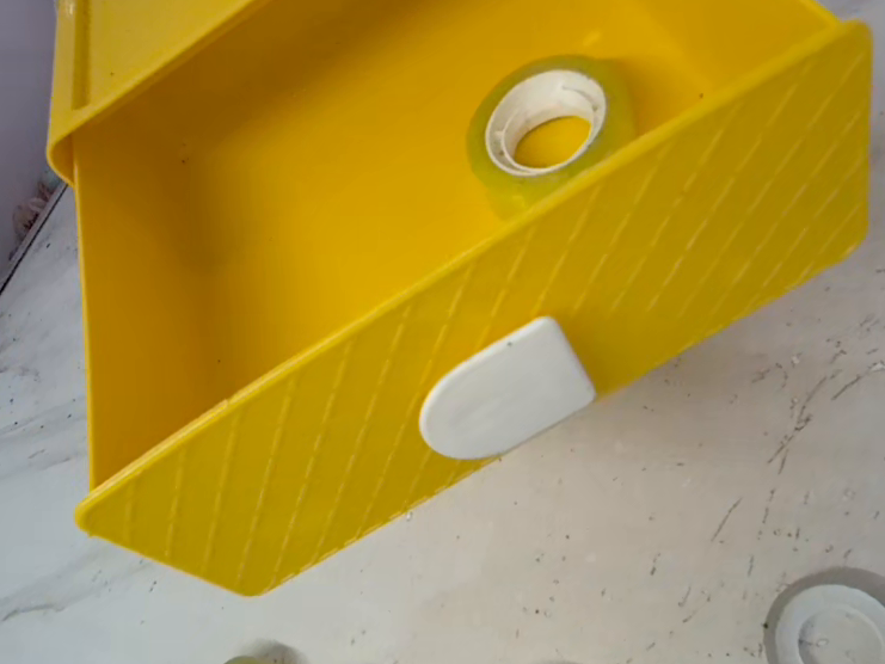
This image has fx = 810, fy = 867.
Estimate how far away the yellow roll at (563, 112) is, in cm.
22.3
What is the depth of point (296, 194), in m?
0.292
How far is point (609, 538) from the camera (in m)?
0.338
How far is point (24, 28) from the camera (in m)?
0.797
